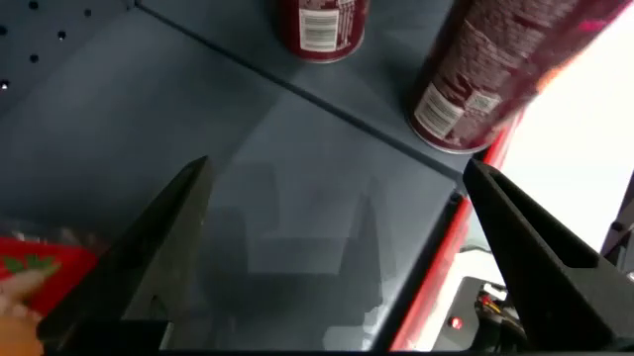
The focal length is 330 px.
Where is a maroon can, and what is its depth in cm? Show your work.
Pixel: (322, 24)
Edge pixels: (280, 31), (364, 31)
Span in the image = 364 - 280 = 84 px
Actual span ~ 5.9 cm
Depth = focal length * actual span / span in the image = 330 * 5.9 / 84 = 23.2 cm
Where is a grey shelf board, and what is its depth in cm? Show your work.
Pixel: (327, 204)
Edge pixels: (20, 101), (391, 305)
Span in the image = sqrt((391 - 20)**2 + (305 - 101)**2) = 423 px
Actual span ~ 28.0 cm
Depth = focal length * actual span / span in the image = 330 * 28.0 / 423 = 21.8 cm
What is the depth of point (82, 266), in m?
0.19
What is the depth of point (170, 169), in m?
0.21
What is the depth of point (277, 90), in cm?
23.5
